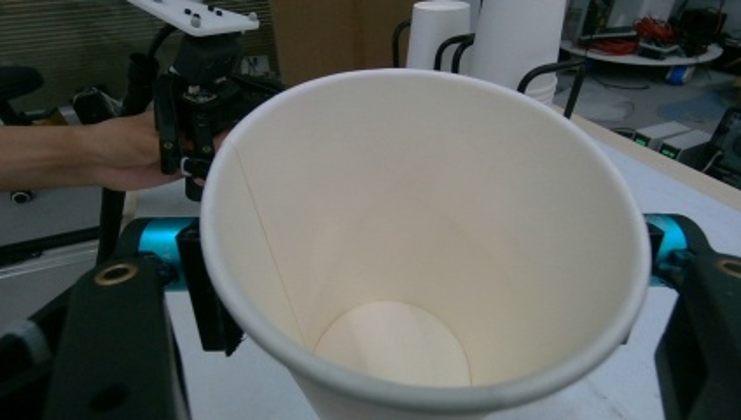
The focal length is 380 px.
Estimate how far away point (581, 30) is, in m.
2.418
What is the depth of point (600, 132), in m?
0.498
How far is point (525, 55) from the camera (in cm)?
28.3
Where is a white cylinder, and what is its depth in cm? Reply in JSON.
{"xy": [518, 28], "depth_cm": 27.4}
